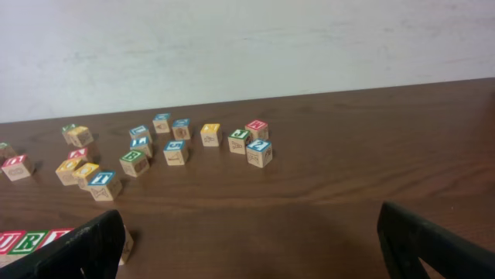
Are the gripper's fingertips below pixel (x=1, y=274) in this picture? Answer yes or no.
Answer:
No
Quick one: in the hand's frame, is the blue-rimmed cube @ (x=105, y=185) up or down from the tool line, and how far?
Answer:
5.2 inches down
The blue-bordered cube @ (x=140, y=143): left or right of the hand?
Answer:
Left
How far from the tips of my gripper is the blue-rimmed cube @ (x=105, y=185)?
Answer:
12.5 inches
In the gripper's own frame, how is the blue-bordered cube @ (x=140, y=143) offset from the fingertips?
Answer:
7.2 inches left, then 4.6 inches down, then 12.5 inches forward
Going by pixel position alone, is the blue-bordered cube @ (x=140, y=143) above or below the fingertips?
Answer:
Above
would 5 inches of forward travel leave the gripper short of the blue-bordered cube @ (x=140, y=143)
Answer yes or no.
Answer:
Yes
